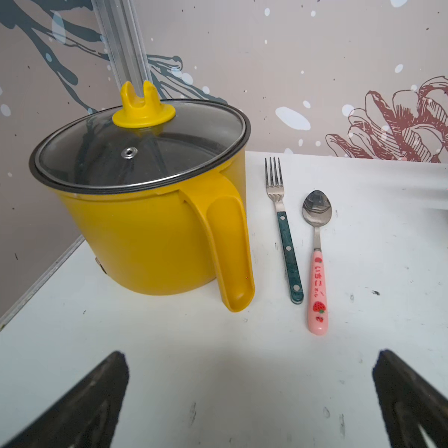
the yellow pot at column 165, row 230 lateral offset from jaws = 2.3 in left.
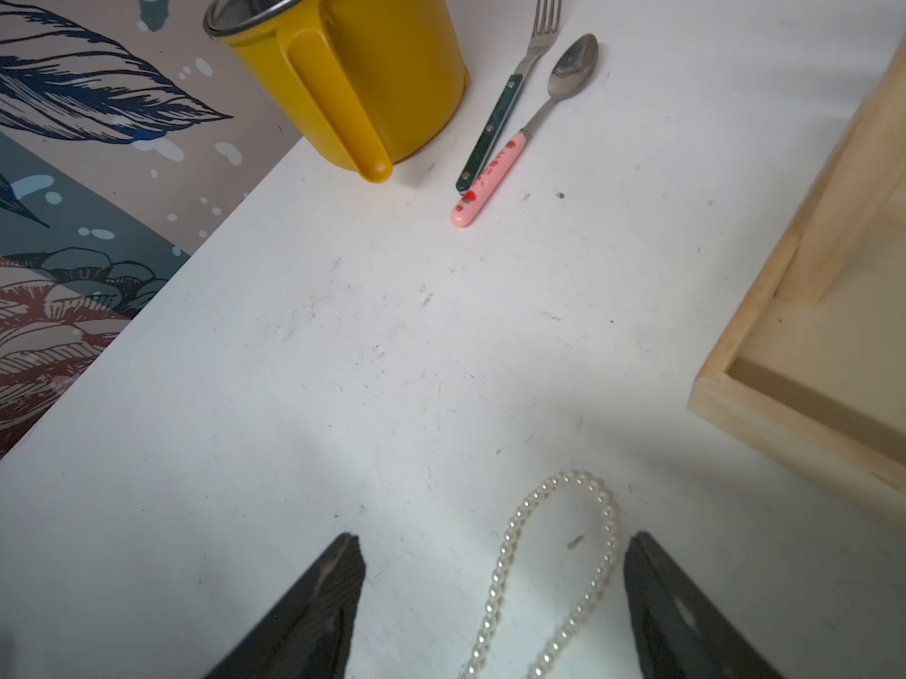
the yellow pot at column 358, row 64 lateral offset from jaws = 3.7 in left.
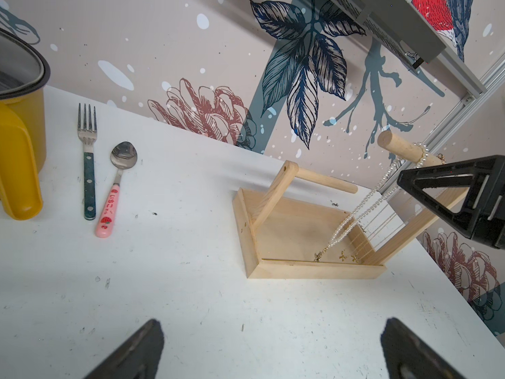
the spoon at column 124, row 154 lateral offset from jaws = 9.1 in left.
